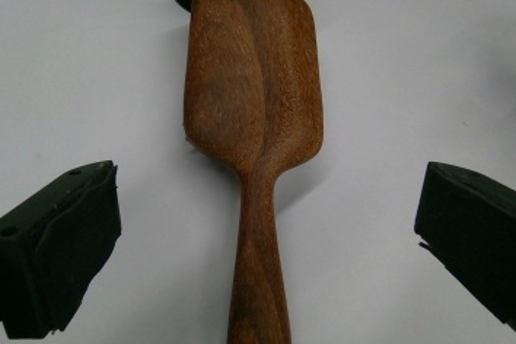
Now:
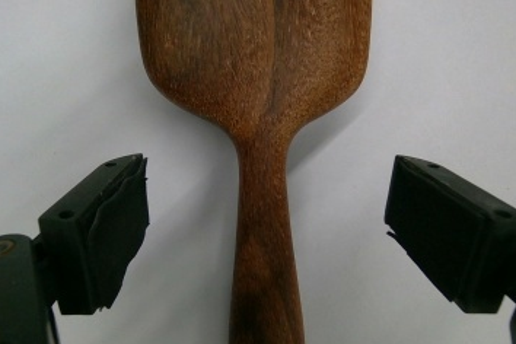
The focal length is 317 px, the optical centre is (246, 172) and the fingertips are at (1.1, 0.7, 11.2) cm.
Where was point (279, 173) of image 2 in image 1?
[268, 197]
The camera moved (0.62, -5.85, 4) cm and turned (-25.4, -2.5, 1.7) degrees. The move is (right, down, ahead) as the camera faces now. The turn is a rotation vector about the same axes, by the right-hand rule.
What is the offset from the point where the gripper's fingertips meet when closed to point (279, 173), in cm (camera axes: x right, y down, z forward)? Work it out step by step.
Match in image 1: (268, 197)
Lens distortion: small
Without the rotation = (268, 197) rotated by (25.4, 2.5, -1.7) degrees = (283, 50)
Disparity in y = 50 - 173 = -123 px
Pixels from centre = 50 - 172 = -122 px
Depth = (focal length × move down - pixels from centre × move ahead) / disparity = (317 × (-5.85) - (-122) × 4) / (-123) = (-1854.45 - (-488)) / (-123) = -1366.45 / (-123) = 11.1 cm
Right of the camera = (x - centre x) × depth / focal length = (279 - 246) × 11.1 / 317 = 1.2 cm
Down from the camera = (y - centre y) × depth / focal length = (173 - 172) × 11.1 / 317 = 0.0 cm
From the fingertips = (right, down, depth) - fingertips = (1.2, 0.0, 11.1) - (1.1, 0.7, 11.2) = (0.1, -0.7, -0.1) cm
If I closed now, would that point be between the fingertips? yes
